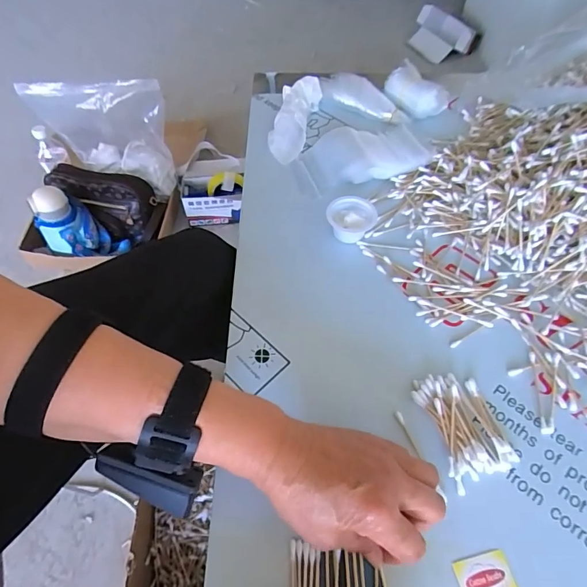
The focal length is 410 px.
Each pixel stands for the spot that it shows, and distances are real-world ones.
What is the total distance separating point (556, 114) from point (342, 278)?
32.3 cm

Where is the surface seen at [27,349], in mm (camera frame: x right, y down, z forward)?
(-150, 31, 229)

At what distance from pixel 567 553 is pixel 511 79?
541 millimetres

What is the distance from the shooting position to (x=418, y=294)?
41.3 cm

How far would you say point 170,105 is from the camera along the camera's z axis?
5.317 ft

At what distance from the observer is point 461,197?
46.4 cm

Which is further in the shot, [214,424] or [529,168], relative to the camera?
[529,168]

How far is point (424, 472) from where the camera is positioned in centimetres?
28.5

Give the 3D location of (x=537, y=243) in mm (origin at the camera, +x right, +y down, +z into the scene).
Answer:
(249, -51, 414)

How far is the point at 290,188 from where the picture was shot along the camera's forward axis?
0.511 meters

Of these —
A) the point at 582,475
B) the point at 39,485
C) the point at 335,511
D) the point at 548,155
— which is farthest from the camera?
the point at 548,155

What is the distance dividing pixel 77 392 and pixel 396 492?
0.201 meters

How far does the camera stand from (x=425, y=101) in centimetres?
54.6

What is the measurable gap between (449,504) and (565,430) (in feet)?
0.404

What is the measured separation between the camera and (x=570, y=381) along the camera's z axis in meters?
0.361

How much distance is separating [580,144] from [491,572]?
39.4 cm

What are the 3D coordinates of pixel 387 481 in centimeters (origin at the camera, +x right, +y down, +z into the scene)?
(5.9, 11.9, 25.7)

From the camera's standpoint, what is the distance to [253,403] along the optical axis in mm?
283

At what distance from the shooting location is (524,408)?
35.3cm

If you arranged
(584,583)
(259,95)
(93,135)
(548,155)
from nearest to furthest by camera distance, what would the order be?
(584,583)
(548,155)
(259,95)
(93,135)

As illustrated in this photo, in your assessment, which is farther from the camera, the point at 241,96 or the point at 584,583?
the point at 241,96

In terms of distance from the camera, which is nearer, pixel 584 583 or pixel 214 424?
pixel 214 424

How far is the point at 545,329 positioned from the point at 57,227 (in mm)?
917
